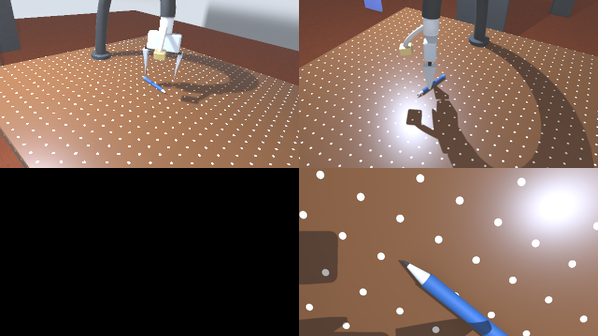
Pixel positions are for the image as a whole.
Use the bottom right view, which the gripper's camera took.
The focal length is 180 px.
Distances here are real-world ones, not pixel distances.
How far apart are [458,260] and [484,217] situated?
1.58 inches

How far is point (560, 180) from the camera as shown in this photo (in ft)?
0.444

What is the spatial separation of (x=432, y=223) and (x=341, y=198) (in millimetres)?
74

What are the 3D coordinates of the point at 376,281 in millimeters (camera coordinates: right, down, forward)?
(-60, 25, 148)

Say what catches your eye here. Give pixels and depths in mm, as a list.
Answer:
- marker (455, 302): 136 mm

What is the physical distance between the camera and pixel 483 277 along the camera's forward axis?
0.146m

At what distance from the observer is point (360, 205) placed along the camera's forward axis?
140mm

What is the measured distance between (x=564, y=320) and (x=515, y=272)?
0.195 feet

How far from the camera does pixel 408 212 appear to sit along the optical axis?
14.0 centimetres

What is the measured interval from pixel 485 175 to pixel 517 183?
0.99 inches

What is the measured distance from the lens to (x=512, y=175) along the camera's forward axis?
0.135 meters

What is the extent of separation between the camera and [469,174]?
0.136 m

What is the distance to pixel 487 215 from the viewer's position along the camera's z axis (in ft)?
0.457

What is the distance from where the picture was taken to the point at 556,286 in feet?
0.479

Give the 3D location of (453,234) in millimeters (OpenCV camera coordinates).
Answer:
(4, -14, 142)
